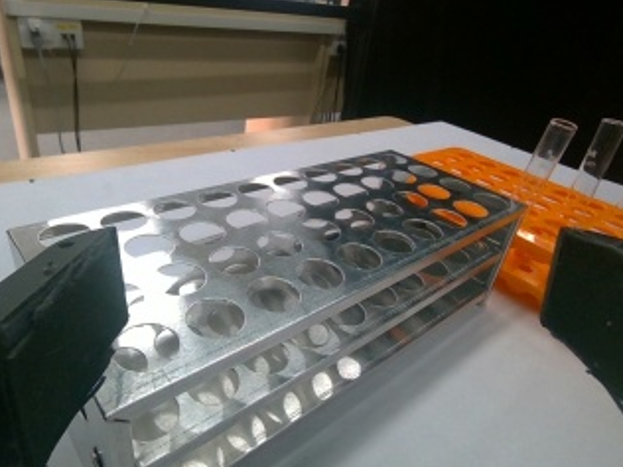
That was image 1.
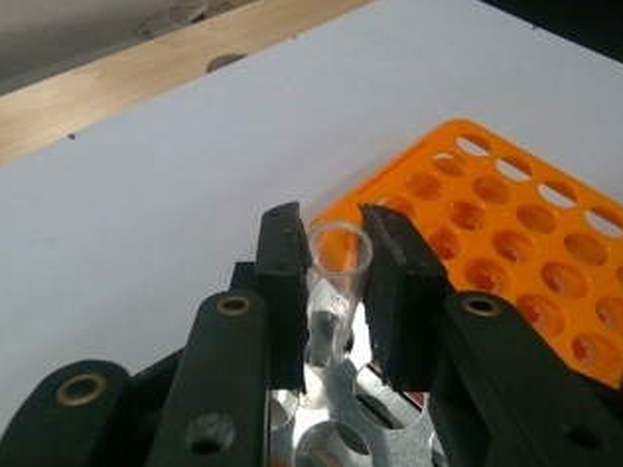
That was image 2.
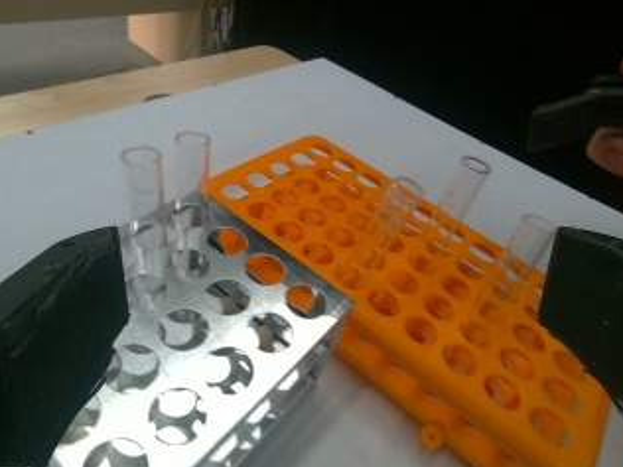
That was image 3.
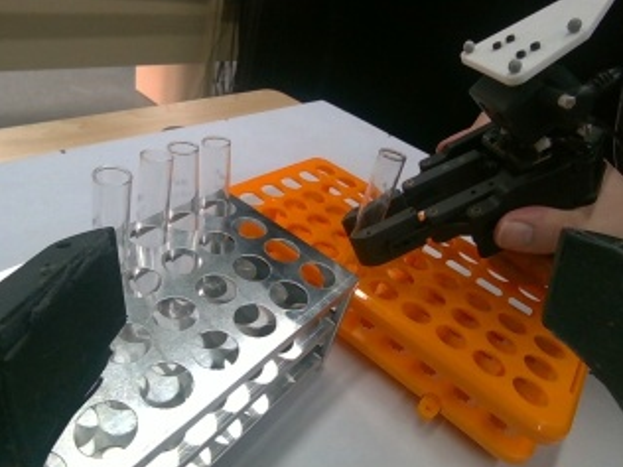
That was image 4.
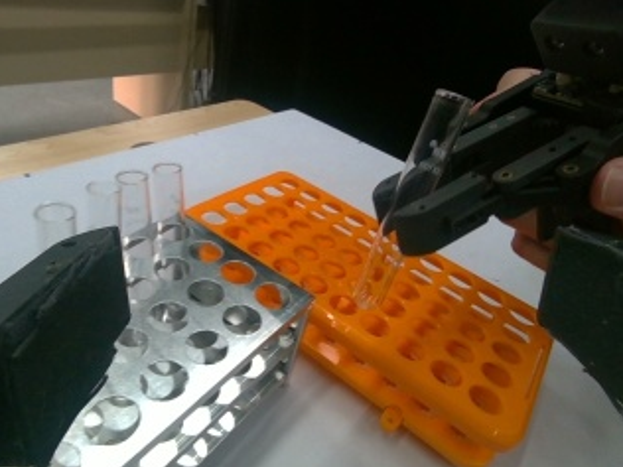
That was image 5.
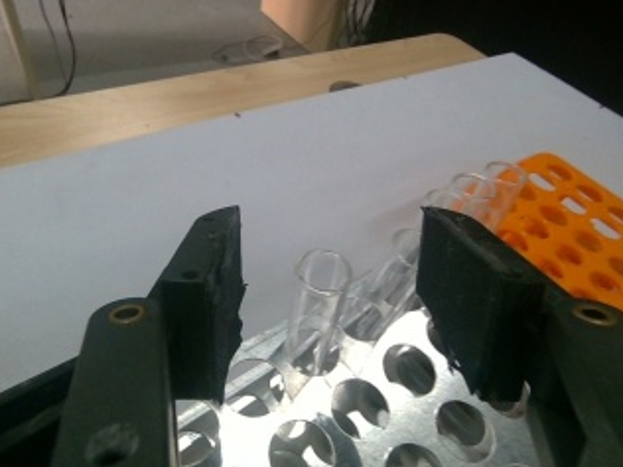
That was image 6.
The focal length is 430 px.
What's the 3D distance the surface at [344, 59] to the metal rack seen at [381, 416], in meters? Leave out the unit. 0.449
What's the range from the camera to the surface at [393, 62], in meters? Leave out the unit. 0.519
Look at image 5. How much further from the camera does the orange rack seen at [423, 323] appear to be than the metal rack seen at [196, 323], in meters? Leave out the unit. 0.077
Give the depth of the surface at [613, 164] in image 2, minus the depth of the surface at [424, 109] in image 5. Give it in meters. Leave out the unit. -0.894
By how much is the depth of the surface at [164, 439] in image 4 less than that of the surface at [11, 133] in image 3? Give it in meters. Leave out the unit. 0.229
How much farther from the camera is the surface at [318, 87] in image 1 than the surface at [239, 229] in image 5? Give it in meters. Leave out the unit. 1.654
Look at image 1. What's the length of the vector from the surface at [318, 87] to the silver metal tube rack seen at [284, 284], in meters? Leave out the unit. 1.924
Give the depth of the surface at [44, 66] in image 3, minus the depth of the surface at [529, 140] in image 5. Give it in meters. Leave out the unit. 1.541
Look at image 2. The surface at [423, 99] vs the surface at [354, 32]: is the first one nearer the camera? yes
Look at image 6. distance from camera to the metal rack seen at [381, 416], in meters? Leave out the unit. 0.131
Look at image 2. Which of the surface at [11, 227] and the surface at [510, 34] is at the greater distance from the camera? surface at [510, 34]
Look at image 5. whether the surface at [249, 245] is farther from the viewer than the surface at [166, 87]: no
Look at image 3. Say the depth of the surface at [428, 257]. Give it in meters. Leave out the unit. 0.260
